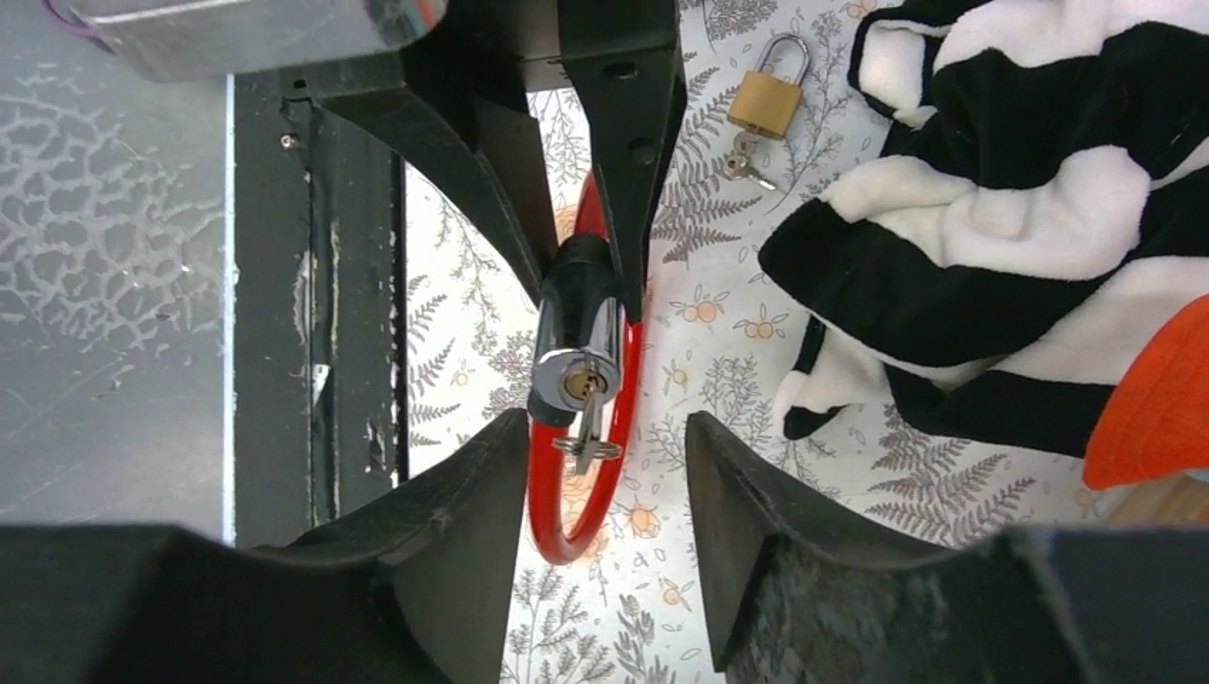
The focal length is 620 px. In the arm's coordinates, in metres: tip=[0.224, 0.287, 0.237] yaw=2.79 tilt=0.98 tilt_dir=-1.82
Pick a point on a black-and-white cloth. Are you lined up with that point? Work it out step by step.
Black-and-white cloth: pixel (993, 260)
Spot straight below the gripper: (608, 424)
Error right in the image: about 0.147 m
Error up in the image: about 0.067 m
Image right, in the arm's axes = (cos(yaw), sin(yaw)) = (cos(2.79), sin(2.79)) = (-0.939, 0.344)
Image up, in the arm's axes = (-sin(yaw), cos(yaw)) = (-0.344, -0.939)
Move = error right * image right + error up * image up = 0.147 * (-0.939, 0.344) + 0.067 * (-0.344, -0.939) = (-0.161, -0.012) m
New position = tip + move = (0.224, 0.287) + (-0.161, -0.012) = (0.063, 0.275) m
Length of the move = sqrt((-0.161)^2 + (-0.012)^2) = 0.161 m
Lined up (within 0.02 m)? 0.161 >= 0.02, so no
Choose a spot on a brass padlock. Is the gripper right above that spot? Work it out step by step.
Brass padlock: pixel (766, 100)
Spot straight below the gripper: (608, 424)
Error right in the image: about 0.060 m
Error up in the image: about 0.187 m
Image right, in the arm's axes = (cos(yaw), sin(yaw)) = (cos(2.79), sin(2.79)) = (-0.939, 0.344)
Image up, in the arm's axes = (-sin(yaw), cos(yaw)) = (-0.344, -0.939)
Move = error right * image right + error up * image up = 0.060 * (-0.939, 0.344) + 0.187 * (-0.344, -0.939) = (-0.121, -0.155) m
New position = tip + move = (0.224, 0.287) + (-0.121, -0.155) = (0.103, 0.132) m
Length of the move = sqrt((-0.121)^2 + (-0.155)^2) = 0.197 m
Lined up (within 0.02 m)? 0.197 >= 0.02, so no
